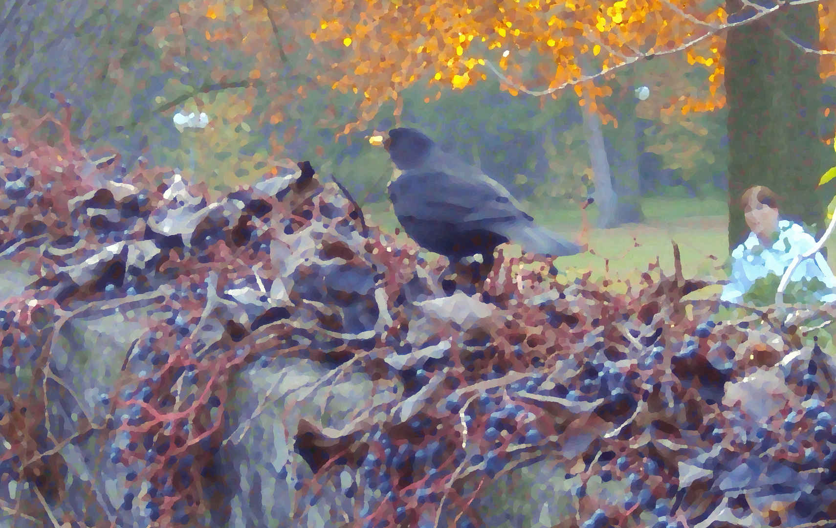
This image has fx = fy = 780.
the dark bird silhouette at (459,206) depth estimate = 79.3cm
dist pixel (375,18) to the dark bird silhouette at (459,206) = 24.3cm
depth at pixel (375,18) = 86.6cm
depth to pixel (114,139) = 92.0cm
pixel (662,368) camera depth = 67.9cm
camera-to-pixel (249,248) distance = 82.4cm
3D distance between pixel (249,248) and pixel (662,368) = 43.2cm
